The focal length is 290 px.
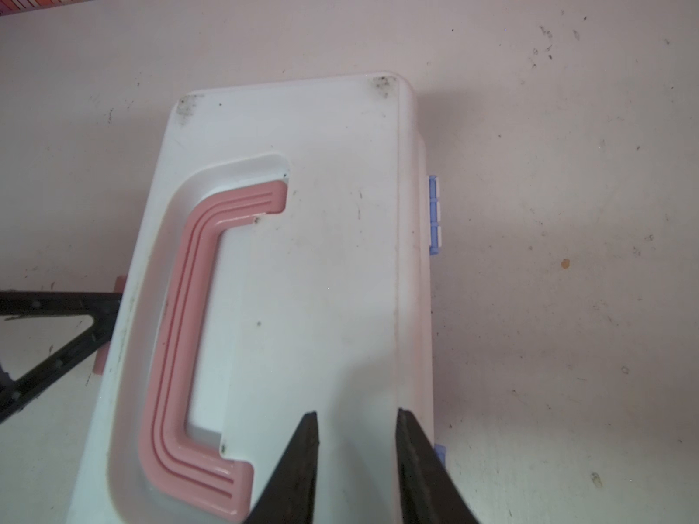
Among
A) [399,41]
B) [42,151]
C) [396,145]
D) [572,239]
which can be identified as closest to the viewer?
[396,145]

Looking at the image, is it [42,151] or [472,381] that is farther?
[42,151]

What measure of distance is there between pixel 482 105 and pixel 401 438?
294 millimetres

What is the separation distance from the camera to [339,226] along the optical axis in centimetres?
12.4

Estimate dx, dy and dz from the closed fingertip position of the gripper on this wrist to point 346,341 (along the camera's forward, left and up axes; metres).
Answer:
(0.015, 0.001, 0.022)

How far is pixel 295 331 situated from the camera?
0.115 m

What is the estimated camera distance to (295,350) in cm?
11.3

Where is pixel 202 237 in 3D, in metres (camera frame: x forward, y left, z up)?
(0.144, 0.072, 0.011)

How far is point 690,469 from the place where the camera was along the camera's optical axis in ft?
0.596

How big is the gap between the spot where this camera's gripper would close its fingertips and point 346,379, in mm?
15

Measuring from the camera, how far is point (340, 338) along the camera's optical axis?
0.110m

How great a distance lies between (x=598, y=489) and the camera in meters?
0.187

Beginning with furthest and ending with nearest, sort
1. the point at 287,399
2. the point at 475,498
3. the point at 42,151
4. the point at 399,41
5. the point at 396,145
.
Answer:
the point at 42,151 > the point at 399,41 > the point at 475,498 > the point at 396,145 > the point at 287,399

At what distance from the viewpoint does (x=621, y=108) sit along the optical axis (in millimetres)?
253

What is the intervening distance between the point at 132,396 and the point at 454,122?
0.305 m

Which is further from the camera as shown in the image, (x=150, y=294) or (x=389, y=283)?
(x=150, y=294)

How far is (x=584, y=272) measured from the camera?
22.3 centimetres

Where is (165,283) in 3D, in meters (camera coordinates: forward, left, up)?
(0.143, 0.089, -0.010)

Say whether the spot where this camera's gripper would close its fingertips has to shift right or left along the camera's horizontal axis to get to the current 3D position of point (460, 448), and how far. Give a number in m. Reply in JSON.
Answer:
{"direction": "right", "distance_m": 0.079}

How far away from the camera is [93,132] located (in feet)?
1.194

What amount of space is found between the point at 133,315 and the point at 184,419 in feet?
0.167

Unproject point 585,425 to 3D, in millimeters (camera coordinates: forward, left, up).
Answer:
(197, -160, -104)

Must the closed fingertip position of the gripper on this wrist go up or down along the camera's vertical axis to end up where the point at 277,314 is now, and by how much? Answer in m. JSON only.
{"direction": "up", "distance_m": 0.030}

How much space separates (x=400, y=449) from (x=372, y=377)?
24 mm

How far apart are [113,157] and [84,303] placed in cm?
28.6

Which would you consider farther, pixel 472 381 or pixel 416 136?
pixel 472 381

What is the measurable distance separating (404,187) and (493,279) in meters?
0.149
